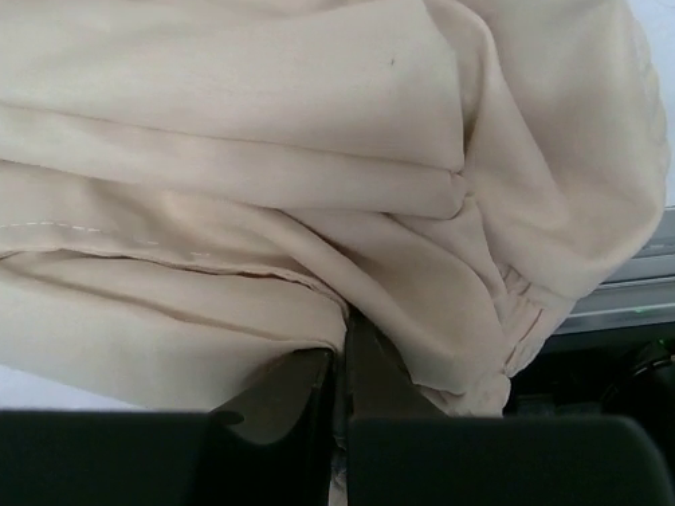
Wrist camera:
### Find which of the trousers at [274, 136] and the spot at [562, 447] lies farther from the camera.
the trousers at [274, 136]

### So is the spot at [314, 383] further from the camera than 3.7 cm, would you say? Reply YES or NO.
YES

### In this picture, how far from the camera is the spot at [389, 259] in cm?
14 cm

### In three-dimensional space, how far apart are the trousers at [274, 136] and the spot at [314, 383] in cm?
7 cm

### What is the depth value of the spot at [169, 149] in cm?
14 cm

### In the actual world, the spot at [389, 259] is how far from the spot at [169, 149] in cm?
7 cm

